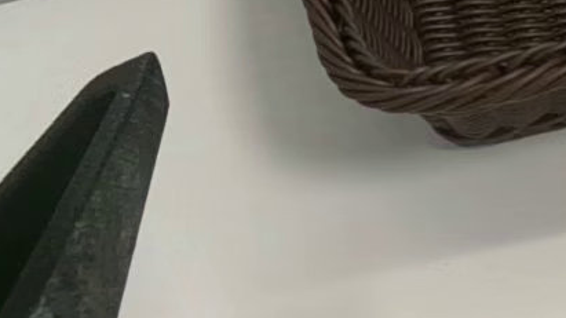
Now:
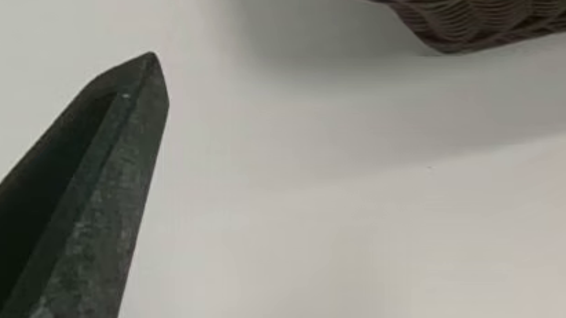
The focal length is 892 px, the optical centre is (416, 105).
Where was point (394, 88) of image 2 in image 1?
[413, 182]
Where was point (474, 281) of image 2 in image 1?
out of view
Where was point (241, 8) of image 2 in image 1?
[262, 98]
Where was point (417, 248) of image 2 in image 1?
out of view
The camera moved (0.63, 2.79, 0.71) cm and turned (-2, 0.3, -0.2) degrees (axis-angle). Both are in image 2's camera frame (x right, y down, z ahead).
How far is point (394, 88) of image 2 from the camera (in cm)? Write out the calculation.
Match in image 1: (413, 182)
Lens distortion: small
Without the rotation = (413, 182) rotated by (2, -0.3, 0.2) degrees = (408, 151)
Shift in y = 151 − 88 = 63 px
Pixels from centre = 151 − 105 = 46 px
Depth = (focal length × move down − pixels from centre × move ahead) ÷ shift = (892 × 2.79 − 46 × 0.71) ÷ 63 = (2488.68 − 32.66) ÷ 63 = 2456.02 ÷ 63 = 39.0 cm
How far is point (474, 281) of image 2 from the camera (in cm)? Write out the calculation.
Match in image 1: out of view, so can't triangulate
Estimated depth ≈ 34.3 cm
